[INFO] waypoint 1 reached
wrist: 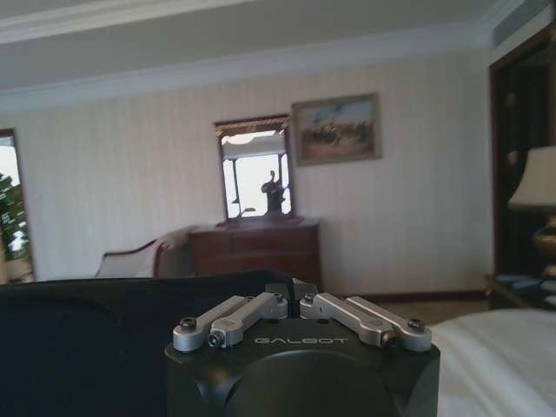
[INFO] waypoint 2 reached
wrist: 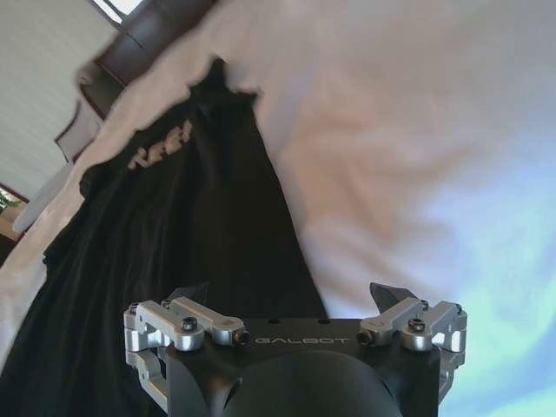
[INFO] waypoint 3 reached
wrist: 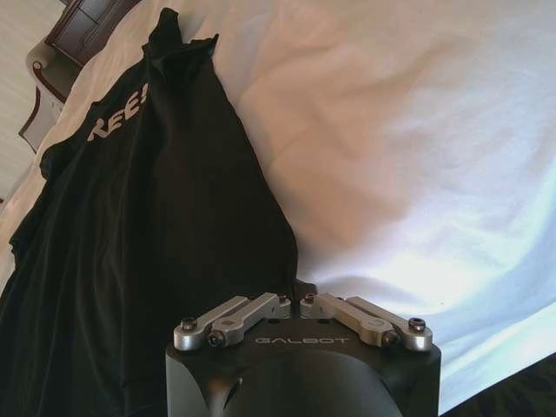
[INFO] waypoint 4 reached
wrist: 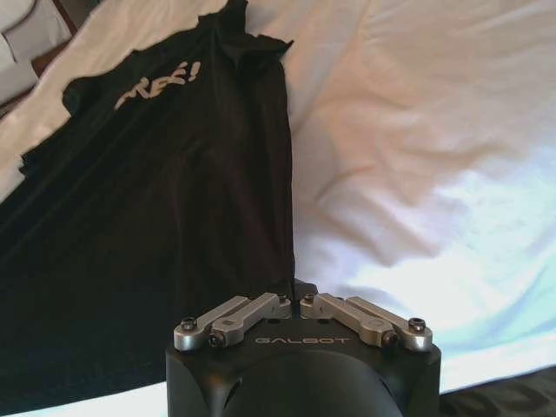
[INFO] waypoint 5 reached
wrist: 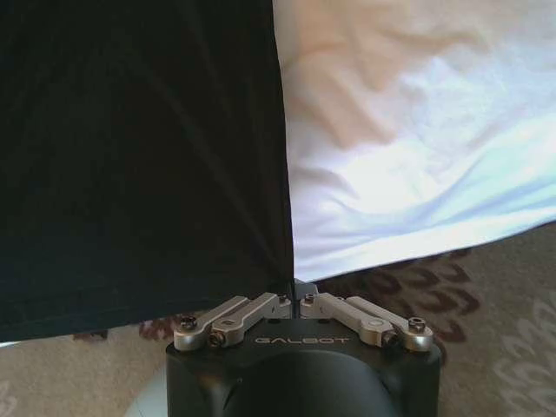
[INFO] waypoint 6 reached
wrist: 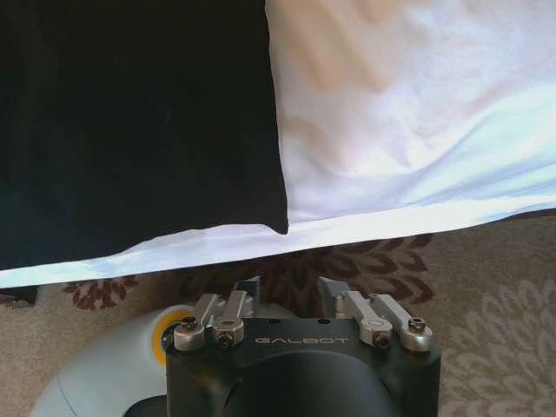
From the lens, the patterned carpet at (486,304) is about 0.62 m away.
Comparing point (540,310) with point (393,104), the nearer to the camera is point (393,104).
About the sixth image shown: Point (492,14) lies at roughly 0.18 m from the camera.
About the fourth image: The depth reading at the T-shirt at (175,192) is 0.39 m.
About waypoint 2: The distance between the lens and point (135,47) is 2.90 m.
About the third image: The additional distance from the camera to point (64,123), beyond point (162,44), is 0.50 m.
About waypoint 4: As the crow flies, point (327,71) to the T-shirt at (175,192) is 0.25 m.
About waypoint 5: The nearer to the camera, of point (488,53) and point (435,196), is point (488,53).
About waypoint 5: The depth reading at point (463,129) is 0.26 m.
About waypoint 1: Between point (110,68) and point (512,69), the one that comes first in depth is point (512,69).
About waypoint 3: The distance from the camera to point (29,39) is 3.06 m.
